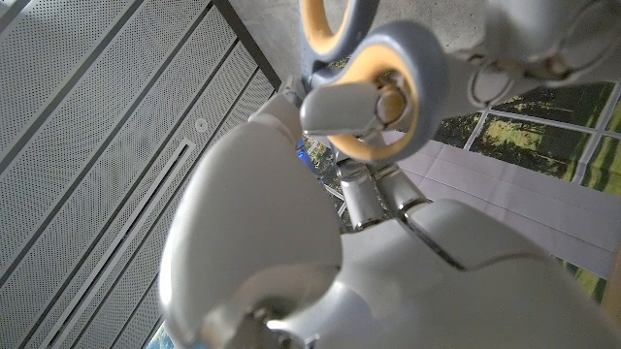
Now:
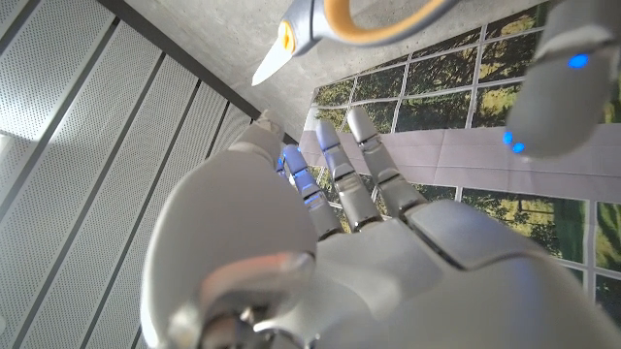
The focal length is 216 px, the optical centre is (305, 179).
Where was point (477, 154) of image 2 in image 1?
[465, 178]
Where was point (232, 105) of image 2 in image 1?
[241, 44]
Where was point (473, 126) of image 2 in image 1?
[471, 150]
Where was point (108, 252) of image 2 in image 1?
[75, 156]
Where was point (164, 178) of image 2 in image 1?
[151, 98]
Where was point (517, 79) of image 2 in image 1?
[528, 117]
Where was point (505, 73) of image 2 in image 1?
[519, 107]
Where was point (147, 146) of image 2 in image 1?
[138, 57]
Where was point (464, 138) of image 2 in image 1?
[459, 158]
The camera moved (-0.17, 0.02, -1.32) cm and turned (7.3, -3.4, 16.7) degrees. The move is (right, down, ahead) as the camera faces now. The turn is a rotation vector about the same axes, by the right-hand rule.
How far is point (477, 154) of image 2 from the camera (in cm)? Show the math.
In image 1: (465, 178)
Lens distortion: small
With the camera's turn undone = (465, 178) rotated by (-7.3, 3.4, -16.7) degrees = (481, 156)
Shift in x = 481 − 477 = 4 px, too small to triangulate
Depth ≈ 53.6 cm
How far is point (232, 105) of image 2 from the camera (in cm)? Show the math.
In image 1: (241, 44)
Lens distortion: small, but non-square pixels can throw off triangulation
Depth ≈ 143.1 cm
